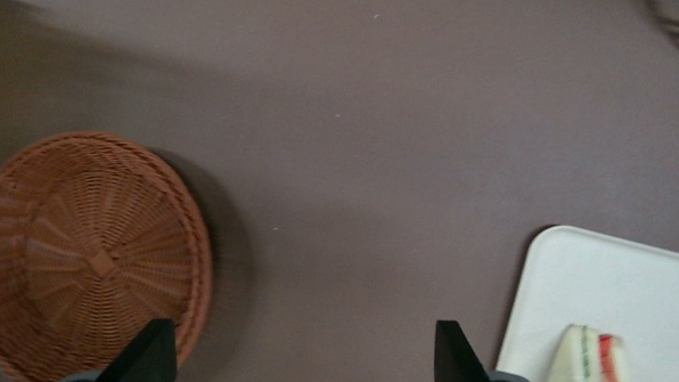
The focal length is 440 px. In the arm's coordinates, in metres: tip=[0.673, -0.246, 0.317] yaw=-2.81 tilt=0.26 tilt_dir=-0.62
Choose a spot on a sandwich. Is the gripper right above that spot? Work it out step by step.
Sandwich: at (586, 363)
Where the gripper would land: (373, 245)
Error right in the picture ~ 0.199 m
Error up in the picture ~ -0.108 m
Picture right, in the arm's axes = (cos(yaw), sin(yaw)) = (cos(-2.81), sin(-2.81)) = (-0.946, -0.326)
Picture up, in the arm's axes = (-sin(yaw), cos(yaw)) = (0.326, -0.946)
Move = error right * picture right + error up * picture up = 0.199 * (-0.946, -0.326) + (-0.108) * (0.326, -0.946) = (-0.223, 0.037) m
Target = tip + move = (0.673, -0.246) + (-0.223, 0.037) = (0.450, -0.209) m
Distance to move = sqrt((-0.223)**2 + 0.037**2) = 0.226 m
Lined up (within 0.02 m)? 0.226 >= 0.02, so no
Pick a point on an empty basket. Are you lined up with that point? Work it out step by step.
Empty basket: at (82, 252)
Where the gripper would land: (373, 245)
Error right in the picture ~ -0.331 m
Error up in the picture ~ -0.007 m
Picture right, in the arm's axes = (cos(yaw), sin(yaw)) = (cos(-2.81), sin(-2.81)) = (-0.946, -0.326)
Picture up, in the arm's axes = (-sin(yaw), cos(yaw)) = (0.326, -0.946)
Move = error right * picture right + error up * picture up = -0.331 * (-0.946, -0.326) + (-0.007) * (0.326, -0.946) = (0.311, 0.115) m
Target = tip + move = (0.673, -0.246) + (0.311, 0.115) = (0.984, -0.131) m
Distance to move = sqrt(0.311**2 + 0.115**2) = 0.332 m
Lined up (within 0.02 m)? 0.332 >= 0.02, so no
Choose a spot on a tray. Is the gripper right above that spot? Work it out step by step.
Tray: at (639, 287)
Where the gripper would land: (373, 245)
Error right in the picture ~ 0.261 m
Error up in the picture ~ -0.042 m
Picture right, in the arm's axes = (cos(yaw), sin(yaw)) = (cos(-2.81), sin(-2.81)) = (-0.946, -0.326)
Picture up, in the arm's axes = (-sin(yaw), cos(yaw)) = (0.326, -0.946)
Move = error right * picture right + error up * picture up = 0.261 * (-0.946, -0.326) + (-0.042) * (0.326, -0.946) = (-0.261, -0.045) m
Target = tip + move = (0.673, -0.246) + (-0.261, -0.045) = (0.412, -0.291) m
Distance to move = sqrt((-0.261)**2 + (-0.045)**2) = 0.265 m
Lined up (within 0.02 m)? 0.265 >= 0.02, so no
